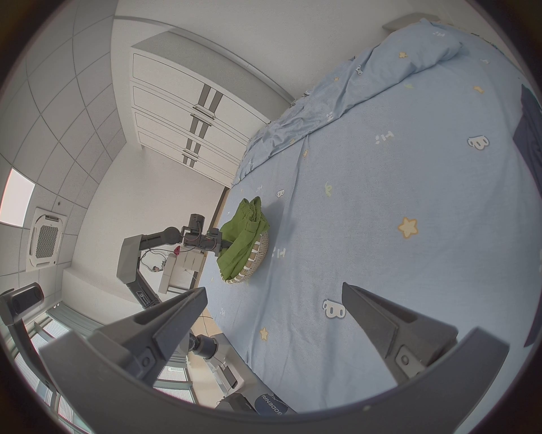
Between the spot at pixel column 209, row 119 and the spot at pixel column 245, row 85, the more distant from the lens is the spot at pixel column 209, row 119.
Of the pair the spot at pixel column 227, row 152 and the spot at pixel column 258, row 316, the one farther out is the spot at pixel column 227, row 152.
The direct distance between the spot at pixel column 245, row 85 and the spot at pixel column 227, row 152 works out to 80.1cm.
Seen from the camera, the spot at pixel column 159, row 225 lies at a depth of 263.9cm.
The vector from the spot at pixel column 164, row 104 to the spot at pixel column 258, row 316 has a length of 190.1cm.
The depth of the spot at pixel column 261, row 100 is 112.0cm.
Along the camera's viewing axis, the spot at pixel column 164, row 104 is 104.8cm out.
